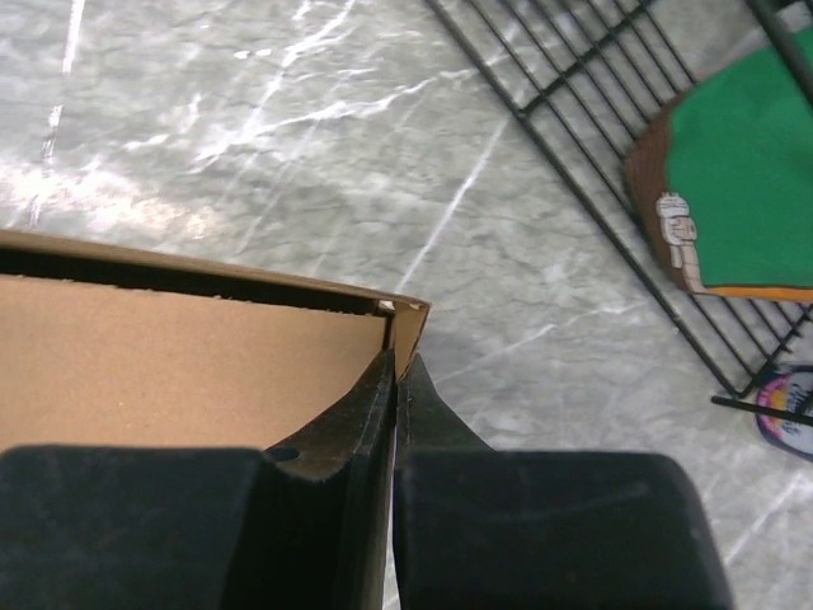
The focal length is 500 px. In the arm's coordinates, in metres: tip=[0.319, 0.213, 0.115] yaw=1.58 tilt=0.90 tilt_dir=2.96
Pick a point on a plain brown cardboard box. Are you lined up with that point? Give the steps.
Plain brown cardboard box: at (136, 348)
Spot straight below the gripper: (359, 339)
Offset right in the picture: about -0.072 m
Offset up in the picture: about 0.007 m
Picture right, in the arm's axes = (cos(yaw), sin(yaw)) = (cos(1.58), sin(1.58)) = (-0.009, 1.000)
Picture up, in the arm's axes = (-sin(yaw), cos(yaw)) = (-1.000, -0.009)
Move = offset right * picture right + offset up * picture up = -0.072 * (-0.009, 1.000) + 0.007 * (-1.000, -0.009) = (-0.006, -0.072) m
Goal = tip + move = (0.319, 0.213) + (-0.006, -0.072) = (0.313, 0.141) m
Length of the move = sqrt((-0.006)^2 + (-0.072)^2) = 0.072 m
Lined up (within 0.02 m)? 0.072 >= 0.02, so no
